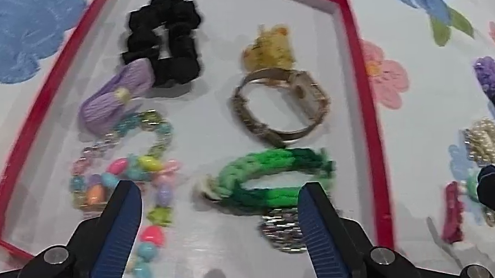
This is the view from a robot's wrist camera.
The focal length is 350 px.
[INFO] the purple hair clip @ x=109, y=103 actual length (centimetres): 5.3
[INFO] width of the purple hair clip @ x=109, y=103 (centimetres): 2.2
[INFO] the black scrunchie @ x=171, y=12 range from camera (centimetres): 24.5
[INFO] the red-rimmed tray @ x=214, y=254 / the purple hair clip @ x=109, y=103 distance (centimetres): 10.0
